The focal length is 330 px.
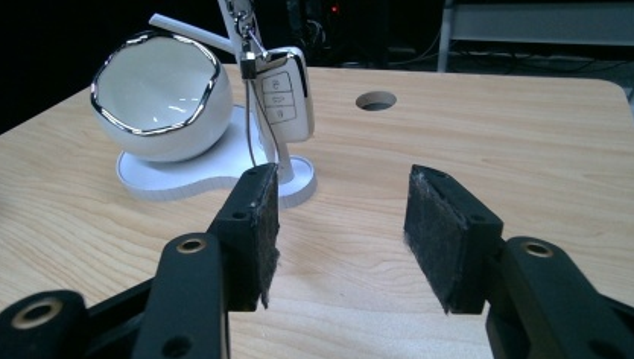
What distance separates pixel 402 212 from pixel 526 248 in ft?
0.670

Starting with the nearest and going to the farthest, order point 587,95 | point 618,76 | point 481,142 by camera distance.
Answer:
point 481,142 < point 587,95 < point 618,76

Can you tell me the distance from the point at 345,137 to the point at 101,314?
31.4 cm

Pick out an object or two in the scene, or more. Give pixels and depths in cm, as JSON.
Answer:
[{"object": "white car key fob", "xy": [285, 96], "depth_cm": 22.2}]

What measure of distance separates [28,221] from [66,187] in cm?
5.1

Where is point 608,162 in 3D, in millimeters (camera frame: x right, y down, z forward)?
(244, -15, 275)

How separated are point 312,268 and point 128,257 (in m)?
0.161

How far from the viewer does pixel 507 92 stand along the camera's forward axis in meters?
0.378

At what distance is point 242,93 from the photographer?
1.602 feet

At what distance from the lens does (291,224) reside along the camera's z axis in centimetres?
28.0

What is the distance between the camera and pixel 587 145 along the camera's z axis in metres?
0.294

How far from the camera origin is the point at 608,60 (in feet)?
5.109

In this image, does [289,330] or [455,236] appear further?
[289,330]

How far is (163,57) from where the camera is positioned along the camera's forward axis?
34.5 cm

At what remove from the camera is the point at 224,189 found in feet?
1.076

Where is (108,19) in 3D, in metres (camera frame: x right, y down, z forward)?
(-0.717, -0.552, 1.124)

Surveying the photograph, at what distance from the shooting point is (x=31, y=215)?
34.8 cm
